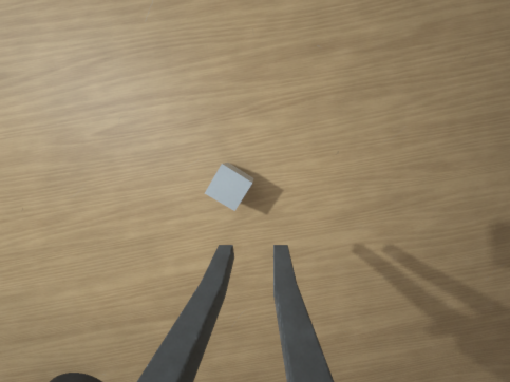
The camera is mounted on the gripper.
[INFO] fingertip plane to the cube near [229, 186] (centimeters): 8.4
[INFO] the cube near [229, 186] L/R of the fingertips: left
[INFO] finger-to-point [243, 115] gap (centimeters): 14.6
